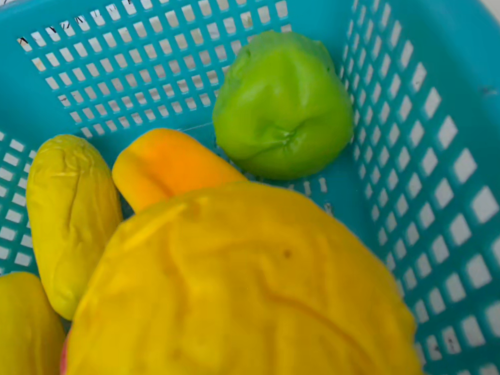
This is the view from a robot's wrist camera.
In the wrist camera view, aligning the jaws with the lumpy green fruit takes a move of 21 millimetres to the right and 33 millimetres up.
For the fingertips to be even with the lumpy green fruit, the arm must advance 79 millimetres.
